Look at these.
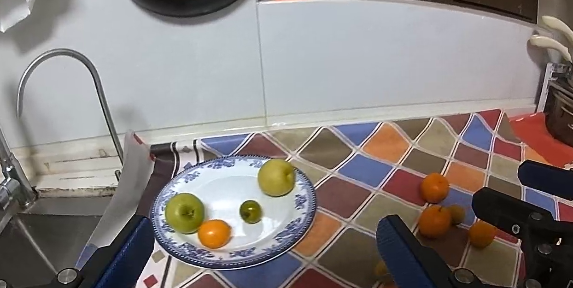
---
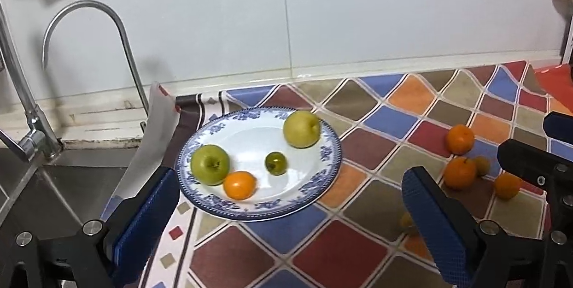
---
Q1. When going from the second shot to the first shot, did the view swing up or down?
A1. up

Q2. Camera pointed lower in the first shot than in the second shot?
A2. no

